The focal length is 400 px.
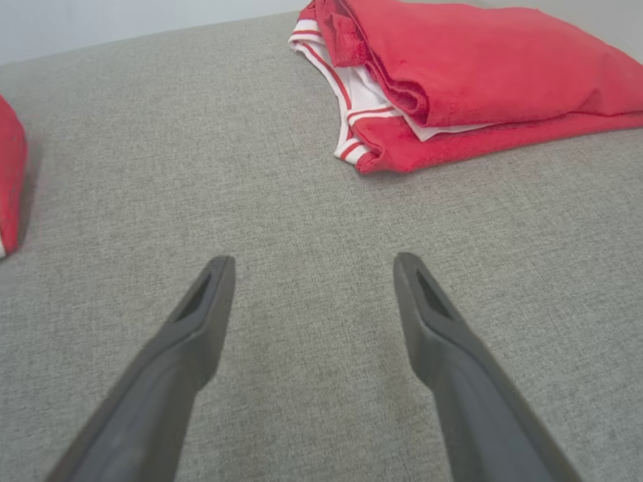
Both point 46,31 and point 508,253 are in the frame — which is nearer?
point 508,253

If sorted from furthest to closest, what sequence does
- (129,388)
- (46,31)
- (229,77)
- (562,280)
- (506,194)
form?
(46,31) → (229,77) → (506,194) → (562,280) → (129,388)

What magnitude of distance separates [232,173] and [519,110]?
15.5 centimetres

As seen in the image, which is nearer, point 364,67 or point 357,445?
point 357,445

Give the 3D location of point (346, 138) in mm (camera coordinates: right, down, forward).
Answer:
(14, -57, 223)

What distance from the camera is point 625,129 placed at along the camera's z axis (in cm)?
23.3

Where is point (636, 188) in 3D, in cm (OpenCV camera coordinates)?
(16.4, -2.8, 20.0)

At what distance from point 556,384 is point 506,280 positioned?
0.04m

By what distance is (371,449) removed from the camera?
0.13 metres

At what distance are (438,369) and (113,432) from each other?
6.0cm

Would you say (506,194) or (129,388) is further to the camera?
(506,194)

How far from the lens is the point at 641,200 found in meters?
0.20

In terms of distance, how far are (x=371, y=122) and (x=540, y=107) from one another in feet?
0.30

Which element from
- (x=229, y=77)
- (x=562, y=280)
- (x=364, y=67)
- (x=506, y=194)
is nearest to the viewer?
(x=562, y=280)

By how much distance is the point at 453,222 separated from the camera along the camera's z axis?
188 mm

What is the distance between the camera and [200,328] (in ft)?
0.28

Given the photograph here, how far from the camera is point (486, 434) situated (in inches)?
2.44

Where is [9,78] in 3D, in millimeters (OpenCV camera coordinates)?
(-251, -131, 320)

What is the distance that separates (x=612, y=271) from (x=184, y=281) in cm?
18.8

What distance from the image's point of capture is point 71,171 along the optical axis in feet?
0.72

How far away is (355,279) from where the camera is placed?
17.1cm

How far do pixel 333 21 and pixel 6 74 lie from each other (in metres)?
0.28

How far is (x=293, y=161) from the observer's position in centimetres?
21.9
